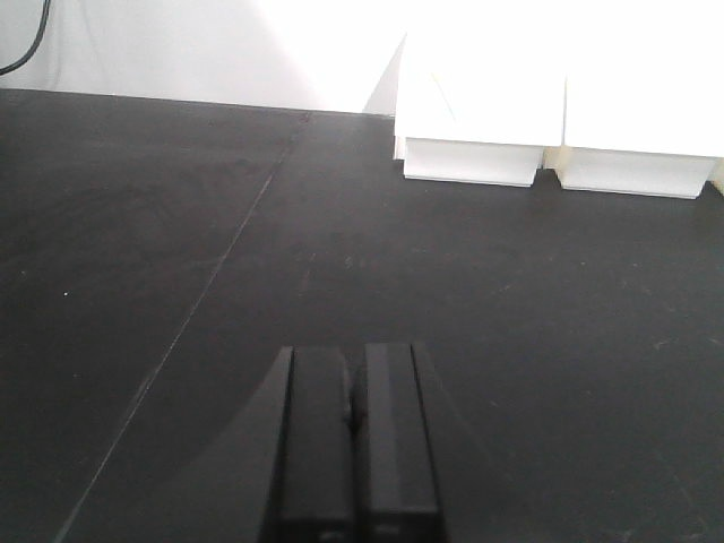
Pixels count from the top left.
How far off is pixel (220,112) from whoever took this picture? Measure in cm.
Answer:
74.2 cm
What's the distance to pixel (691,299) from the camera position? Measure in cm.
Answer:
41.0 cm
Would you say pixel (106,127) is behind pixel (31,434), depth-wise, from the camera's view? Return a boolean.
Answer:
true
